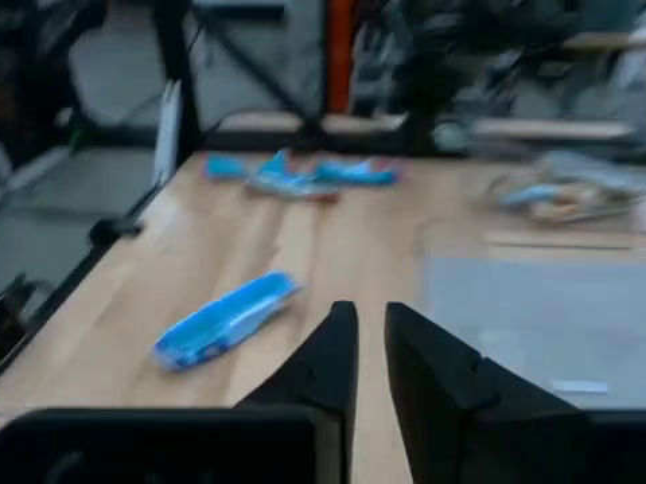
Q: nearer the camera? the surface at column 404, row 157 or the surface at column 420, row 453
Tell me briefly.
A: The surface at column 420, row 453, it seems.
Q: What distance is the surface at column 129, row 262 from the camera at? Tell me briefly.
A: About 45.6 cm.
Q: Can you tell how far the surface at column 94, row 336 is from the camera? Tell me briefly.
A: It's about 37.3 cm away.
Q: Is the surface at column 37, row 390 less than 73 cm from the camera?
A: yep
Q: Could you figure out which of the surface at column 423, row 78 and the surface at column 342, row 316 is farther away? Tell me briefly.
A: The surface at column 423, row 78 is further.
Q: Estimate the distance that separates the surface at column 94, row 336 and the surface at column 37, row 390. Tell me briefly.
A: Estimated: 5.8 cm.
